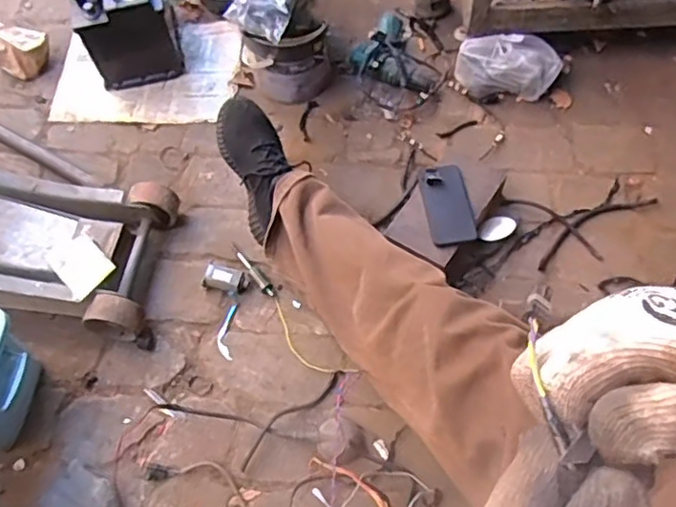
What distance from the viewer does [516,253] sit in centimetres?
103.3

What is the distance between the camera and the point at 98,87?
47.11 inches

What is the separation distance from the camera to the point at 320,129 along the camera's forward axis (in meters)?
1.162

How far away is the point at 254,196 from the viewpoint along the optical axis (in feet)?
3.188

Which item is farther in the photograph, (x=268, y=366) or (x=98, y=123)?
(x=98, y=123)

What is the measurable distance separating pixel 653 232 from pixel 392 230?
0.452 metres

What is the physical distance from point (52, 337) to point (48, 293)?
86 millimetres

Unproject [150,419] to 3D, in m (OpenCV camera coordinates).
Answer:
(-0.284, 0.251, 0.914)

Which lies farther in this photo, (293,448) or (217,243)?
(217,243)

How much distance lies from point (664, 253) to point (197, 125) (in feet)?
2.859

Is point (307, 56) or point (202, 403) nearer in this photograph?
point (202, 403)

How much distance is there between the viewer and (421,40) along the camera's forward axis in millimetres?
1230

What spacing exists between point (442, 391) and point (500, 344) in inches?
3.06

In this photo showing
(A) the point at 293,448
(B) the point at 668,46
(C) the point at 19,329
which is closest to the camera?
(A) the point at 293,448

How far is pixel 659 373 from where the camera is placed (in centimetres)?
20.3

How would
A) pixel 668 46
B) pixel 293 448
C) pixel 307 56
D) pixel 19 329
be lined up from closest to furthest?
1. pixel 293 448
2. pixel 19 329
3. pixel 307 56
4. pixel 668 46

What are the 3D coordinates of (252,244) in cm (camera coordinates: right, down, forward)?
(-14.7, -1.5, 104.5)

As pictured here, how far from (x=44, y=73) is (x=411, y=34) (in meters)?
0.744

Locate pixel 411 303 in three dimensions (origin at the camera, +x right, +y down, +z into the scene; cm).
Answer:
(8.4, 5.7, 68.7)

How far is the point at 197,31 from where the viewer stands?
1.261 metres

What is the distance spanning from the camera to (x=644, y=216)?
105.6 cm

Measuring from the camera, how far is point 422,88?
1.174 metres

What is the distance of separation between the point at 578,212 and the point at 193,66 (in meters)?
0.794
